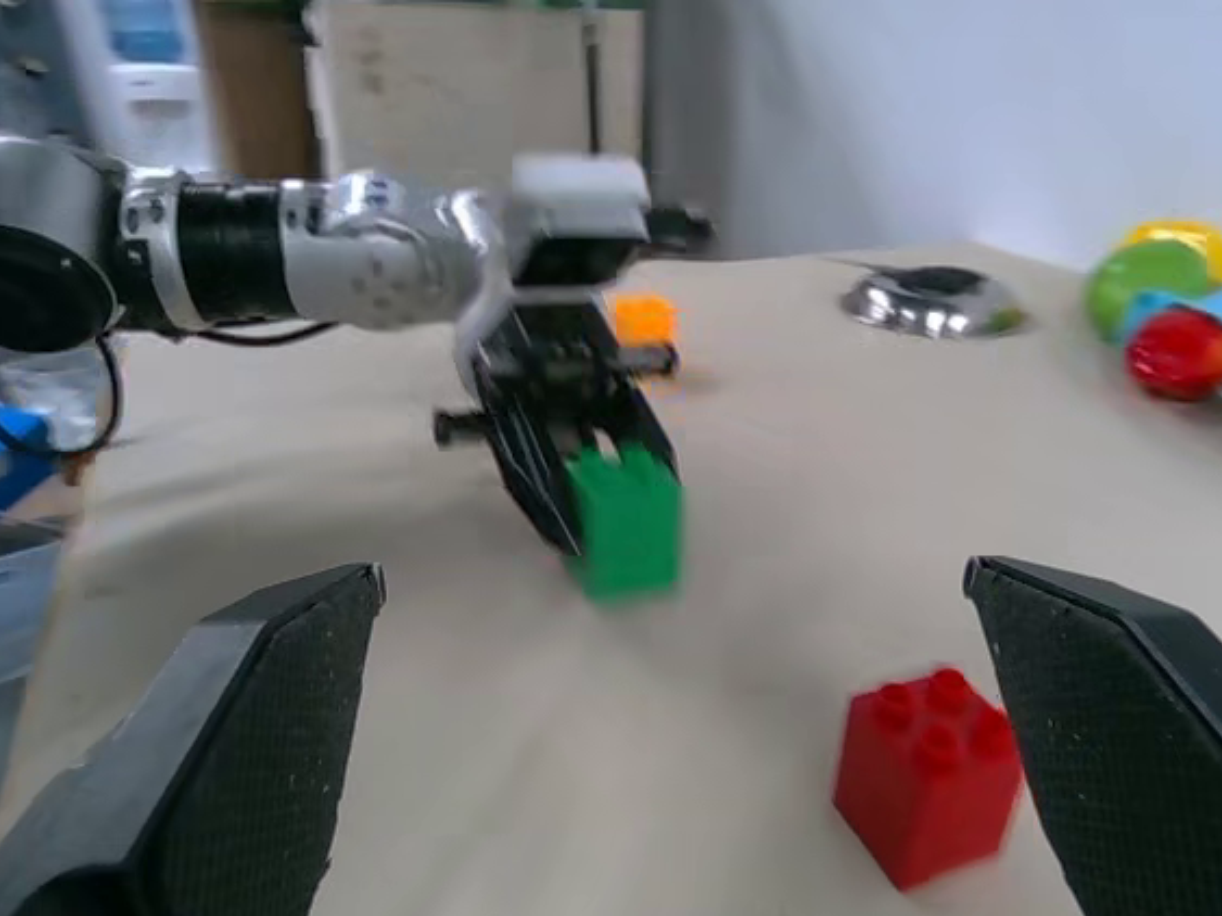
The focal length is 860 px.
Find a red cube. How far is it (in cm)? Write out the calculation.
Position in the image: (930, 773)
Edges: (889, 683), (965, 867)
Apparent size = sqrt((965 - 889)**2 + (867 - 683)**2) = 199 px
Actual size ~ 4.9 cm
Distance from the camera = focal length * actual size / apparent size = 860 * 4.9 / 199 = 21.2 cm
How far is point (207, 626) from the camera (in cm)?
7.7
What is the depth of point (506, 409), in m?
0.338
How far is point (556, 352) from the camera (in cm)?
33.7
